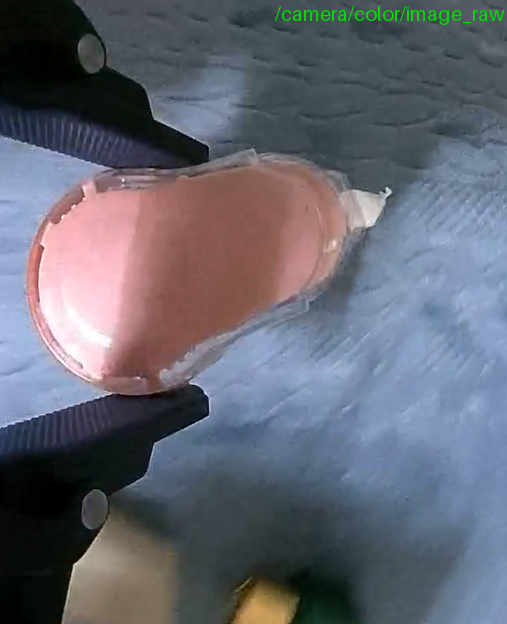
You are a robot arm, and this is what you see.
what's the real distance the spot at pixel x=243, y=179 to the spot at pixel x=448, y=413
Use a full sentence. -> A string stretched from the spot at pixel x=243, y=179 to the spot at pixel x=448, y=413 would measure 11.3 centimeters.
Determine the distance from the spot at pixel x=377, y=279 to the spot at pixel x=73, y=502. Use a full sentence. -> A straight line from the spot at pixel x=377, y=279 to the spot at pixel x=73, y=502 would be 11.7 centimeters long.
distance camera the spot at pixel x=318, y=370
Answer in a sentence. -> The distance between the camera and the spot at pixel x=318, y=370 comes out to 16.5 centimeters.
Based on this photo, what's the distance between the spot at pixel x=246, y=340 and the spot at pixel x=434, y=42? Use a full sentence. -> The spot at pixel x=246, y=340 and the spot at pixel x=434, y=42 are 11.4 centimeters apart.
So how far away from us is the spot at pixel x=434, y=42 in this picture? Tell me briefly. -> The spot at pixel x=434, y=42 sits 14.9 centimeters from the camera.
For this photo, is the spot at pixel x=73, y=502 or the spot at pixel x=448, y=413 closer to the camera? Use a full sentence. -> Out of the spot at pixel x=73, y=502 and the spot at pixel x=448, y=413, closest to the camera is the spot at pixel x=73, y=502.
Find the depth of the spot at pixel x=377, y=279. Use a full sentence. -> From the lens, the spot at pixel x=377, y=279 is about 16.0 centimeters away.
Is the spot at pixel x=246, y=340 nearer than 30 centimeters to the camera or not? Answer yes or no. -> yes
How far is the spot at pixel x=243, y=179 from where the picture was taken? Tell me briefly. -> The depth of the spot at pixel x=243, y=179 is 9.8 centimeters.
